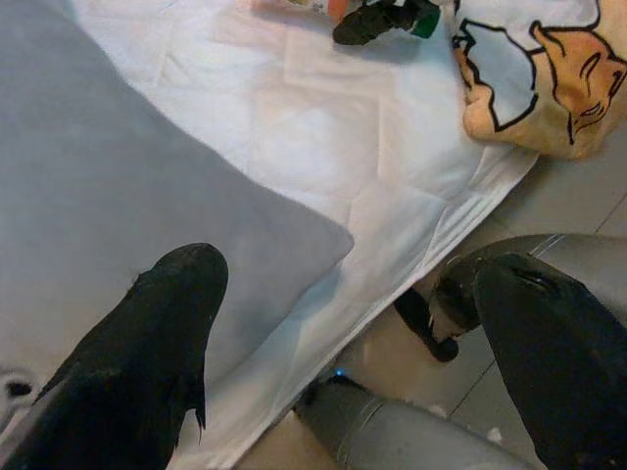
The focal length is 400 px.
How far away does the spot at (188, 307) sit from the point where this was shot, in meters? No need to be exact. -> around 0.08 meters
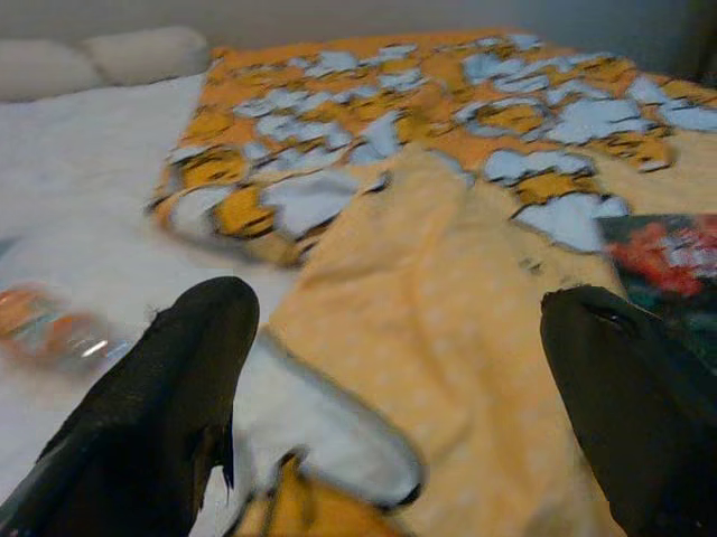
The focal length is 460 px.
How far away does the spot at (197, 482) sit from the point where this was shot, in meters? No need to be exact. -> around 0.07 meters
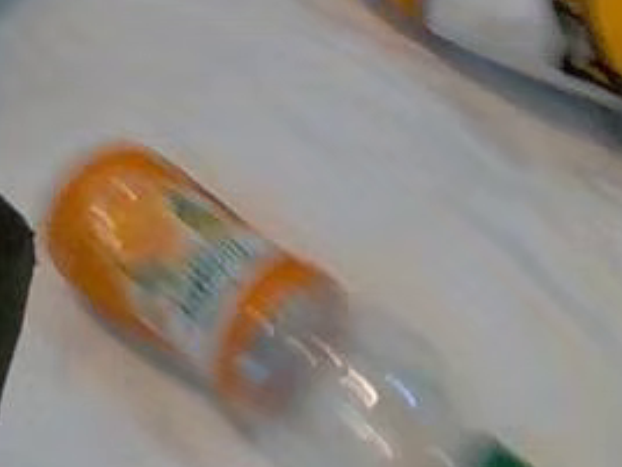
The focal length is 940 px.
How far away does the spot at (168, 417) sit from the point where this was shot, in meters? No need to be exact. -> around 0.32 meters
